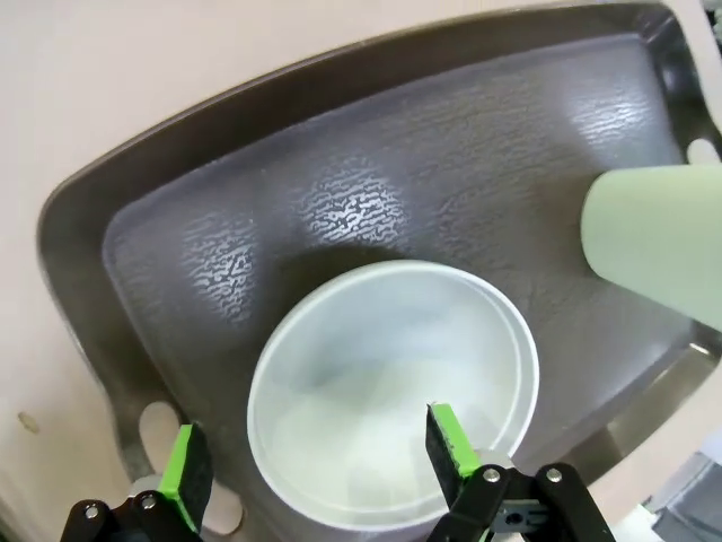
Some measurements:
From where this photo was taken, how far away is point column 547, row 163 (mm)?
Roughly 194 mm.
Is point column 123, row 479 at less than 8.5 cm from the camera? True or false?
False.
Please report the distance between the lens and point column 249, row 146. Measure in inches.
Roughly 6.5 in.
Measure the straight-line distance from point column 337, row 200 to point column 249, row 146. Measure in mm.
Roughly 45 mm.
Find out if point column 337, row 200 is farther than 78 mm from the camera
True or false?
True.
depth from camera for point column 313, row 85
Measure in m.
Roughly 0.150 m.
